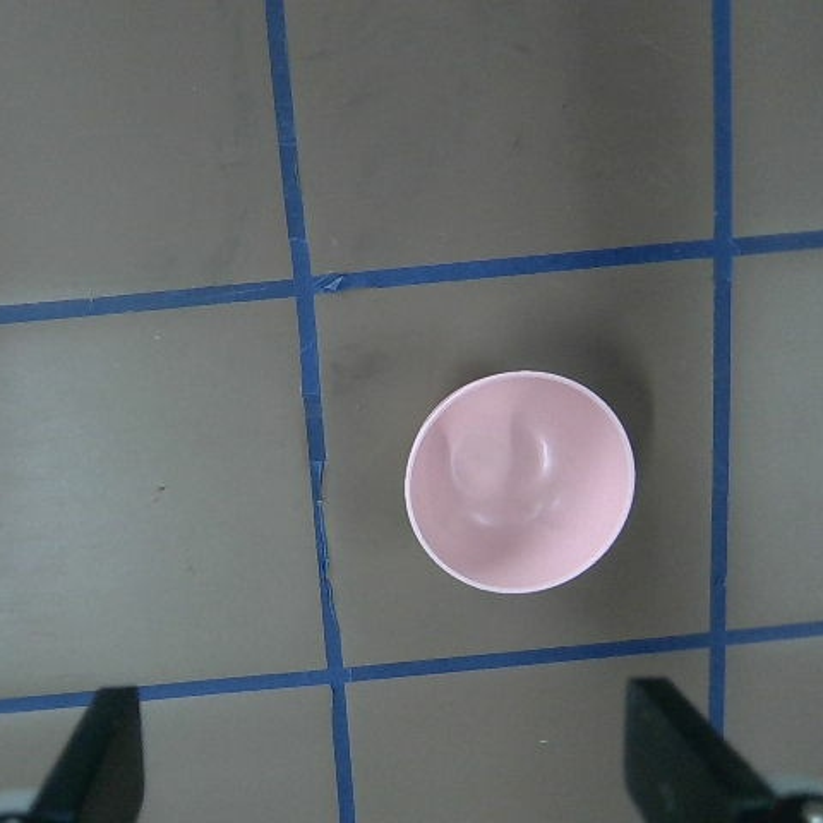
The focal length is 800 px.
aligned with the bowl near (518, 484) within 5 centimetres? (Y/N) N.
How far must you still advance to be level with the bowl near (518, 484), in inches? Approximately 12.0 inches.
